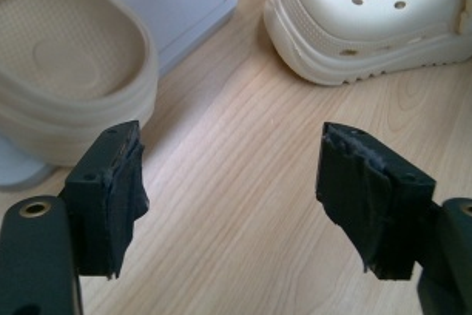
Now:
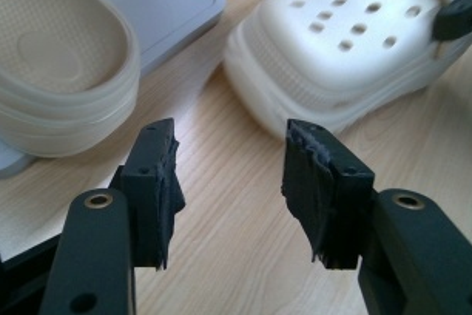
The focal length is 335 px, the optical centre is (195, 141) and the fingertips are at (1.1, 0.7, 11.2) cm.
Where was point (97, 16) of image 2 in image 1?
[113, 18]
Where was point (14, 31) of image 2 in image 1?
[29, 40]
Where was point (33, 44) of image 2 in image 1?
[48, 51]
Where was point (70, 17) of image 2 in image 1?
[84, 22]
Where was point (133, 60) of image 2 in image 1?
[151, 61]
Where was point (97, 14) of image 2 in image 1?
[112, 17]
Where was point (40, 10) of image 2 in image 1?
[54, 16]
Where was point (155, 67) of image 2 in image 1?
[172, 66]
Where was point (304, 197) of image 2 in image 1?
[349, 203]
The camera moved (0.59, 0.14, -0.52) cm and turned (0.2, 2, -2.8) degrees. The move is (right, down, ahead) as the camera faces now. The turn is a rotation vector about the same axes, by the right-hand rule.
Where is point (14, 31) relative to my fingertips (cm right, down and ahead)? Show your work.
In image 1: (29, 40)
Lens distortion: small
Without the rotation = (29, 40) rotated by (-0.2, -2, 2.8) degrees = (20, 31)
Disparity in x = 20 − 14 = 6 px, too small to triangulate
Depth ≈ 18.3 cm
Right of the camera = (x − centre x) × depth ÷ focal length = (14 − 195) × 18.3 ÷ 335 = -9.9 cm
Down from the camera = (y − centre y) × depth ÷ focal length = (31 − 141) × 18.3 ÷ 335 = -6.0 cm
Offset = (right, down, depth) − fingertips = (-9.9, -6.0, 18.3) − (1.1, 0.7, 11.2) = (-11.0, -6.7, 7.1) cm
Would closing now pinch that exact spot? no
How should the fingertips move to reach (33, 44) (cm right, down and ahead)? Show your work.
In image 1: (48, 51)
Lens distortion: small
Without the rotation = (48, 51) rotated by (-0.2, -2, 2.8) degrees = (39, 43)
Disparity in x = 39 − 33 = 6 px, too small to triangulate
Depth ≈ 18.2 cm
Right of the camera = (x − centre x) × depth ÷ focal length = (33 − 195) × 18.2 ÷ 335 = -8.8 cm
Down from the camera = (y − centre y) × depth ÷ focal length = (44 − 141) × 18.2 ÷ 335 = -5.3 cm
Offset = (right, down, depth) − fingertips = (-8.8, -5.3, 18.2) − (1.1, 0.7, 11.2) = (-9.9, -6.0, 7.0) cm
Would closing now pinch that exact spot? no
